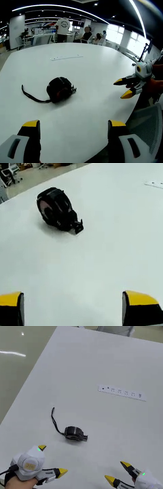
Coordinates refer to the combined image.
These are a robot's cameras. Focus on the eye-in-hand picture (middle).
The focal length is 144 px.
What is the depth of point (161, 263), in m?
0.194
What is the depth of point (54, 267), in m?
0.239
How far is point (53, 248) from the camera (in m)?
0.278
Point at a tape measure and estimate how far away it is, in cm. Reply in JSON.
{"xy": [57, 209], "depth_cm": 29.5}
